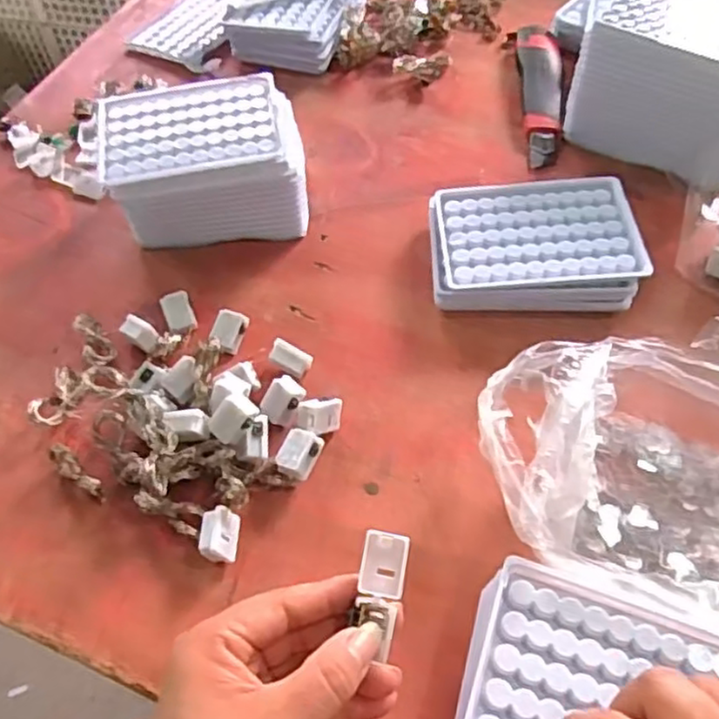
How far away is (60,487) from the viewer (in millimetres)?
405

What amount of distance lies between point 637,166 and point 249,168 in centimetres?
30.3

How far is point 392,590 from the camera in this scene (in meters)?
0.31

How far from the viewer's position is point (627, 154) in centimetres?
55.8

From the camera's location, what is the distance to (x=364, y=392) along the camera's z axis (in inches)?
17.60

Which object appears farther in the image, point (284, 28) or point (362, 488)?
point (284, 28)

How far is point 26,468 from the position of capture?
41.4cm

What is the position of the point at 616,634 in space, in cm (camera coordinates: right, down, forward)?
(12.0, 12.9, 33.4)

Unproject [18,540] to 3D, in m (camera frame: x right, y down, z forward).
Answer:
(-0.194, 0.103, 0.383)

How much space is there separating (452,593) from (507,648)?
5.1 cm

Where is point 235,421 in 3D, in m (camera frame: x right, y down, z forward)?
(-0.071, 0.035, 0.391)

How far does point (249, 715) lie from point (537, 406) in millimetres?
228

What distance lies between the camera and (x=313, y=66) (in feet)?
2.08

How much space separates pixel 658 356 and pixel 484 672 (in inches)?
7.97

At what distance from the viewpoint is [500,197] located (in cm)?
50.7

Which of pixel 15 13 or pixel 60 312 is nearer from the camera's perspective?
pixel 60 312

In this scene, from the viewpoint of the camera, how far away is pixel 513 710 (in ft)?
1.04

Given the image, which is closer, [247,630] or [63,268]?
[247,630]

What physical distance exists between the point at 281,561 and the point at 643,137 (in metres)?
0.41

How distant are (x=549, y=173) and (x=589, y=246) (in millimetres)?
113

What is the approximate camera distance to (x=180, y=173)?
0.47 m

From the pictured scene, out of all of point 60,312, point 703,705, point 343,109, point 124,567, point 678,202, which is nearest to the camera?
point 703,705

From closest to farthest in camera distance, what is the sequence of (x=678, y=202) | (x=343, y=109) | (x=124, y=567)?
(x=124, y=567) < (x=678, y=202) < (x=343, y=109)
